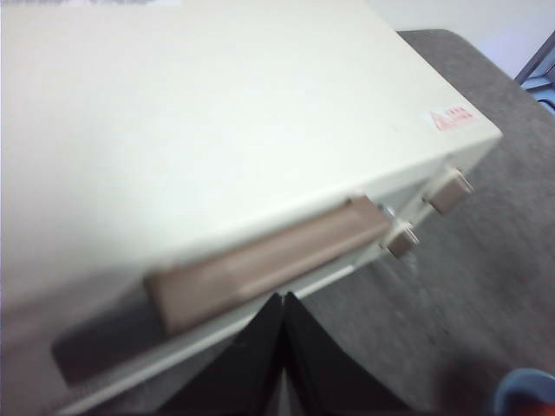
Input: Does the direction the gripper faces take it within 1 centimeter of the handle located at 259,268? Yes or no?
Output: no
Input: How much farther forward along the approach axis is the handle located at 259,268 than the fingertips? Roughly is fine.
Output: 0.06 meters
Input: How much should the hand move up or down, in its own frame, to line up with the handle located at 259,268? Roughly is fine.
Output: down 0.02 meters
